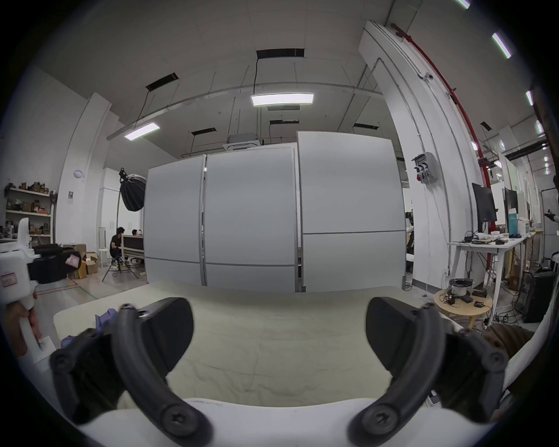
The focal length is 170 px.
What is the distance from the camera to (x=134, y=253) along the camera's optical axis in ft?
9.991

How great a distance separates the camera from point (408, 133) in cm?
184.4

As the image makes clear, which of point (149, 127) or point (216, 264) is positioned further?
point (149, 127)

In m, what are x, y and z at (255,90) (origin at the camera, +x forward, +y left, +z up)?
(3.526, 0.646, 3.609)

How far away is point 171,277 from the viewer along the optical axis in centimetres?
165.0

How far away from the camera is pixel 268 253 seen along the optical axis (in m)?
1.594

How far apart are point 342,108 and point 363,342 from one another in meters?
7.118

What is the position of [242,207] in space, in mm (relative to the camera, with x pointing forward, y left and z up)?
(1638, 366, 171)

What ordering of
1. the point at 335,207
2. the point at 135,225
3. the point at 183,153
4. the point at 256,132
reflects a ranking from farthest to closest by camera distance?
the point at 183,153 > the point at 256,132 > the point at 135,225 > the point at 335,207

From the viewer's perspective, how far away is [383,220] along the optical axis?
1524mm

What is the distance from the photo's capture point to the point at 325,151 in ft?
5.255

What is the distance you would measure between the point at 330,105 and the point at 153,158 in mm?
8410

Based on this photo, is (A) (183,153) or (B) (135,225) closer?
(B) (135,225)

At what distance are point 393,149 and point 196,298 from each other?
246.5cm

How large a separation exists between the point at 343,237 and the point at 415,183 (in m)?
1.623

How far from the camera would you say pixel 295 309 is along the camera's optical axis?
870mm

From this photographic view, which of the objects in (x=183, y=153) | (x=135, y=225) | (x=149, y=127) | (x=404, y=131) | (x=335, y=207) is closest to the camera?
(x=335, y=207)

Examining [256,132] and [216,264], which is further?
[256,132]

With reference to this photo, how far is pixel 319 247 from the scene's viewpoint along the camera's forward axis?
1548mm

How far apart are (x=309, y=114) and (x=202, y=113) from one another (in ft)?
13.967

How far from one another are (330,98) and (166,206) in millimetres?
6143

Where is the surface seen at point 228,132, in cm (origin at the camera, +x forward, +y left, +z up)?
(653.3, 226.8, 412.1)

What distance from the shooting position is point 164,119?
4.851 meters
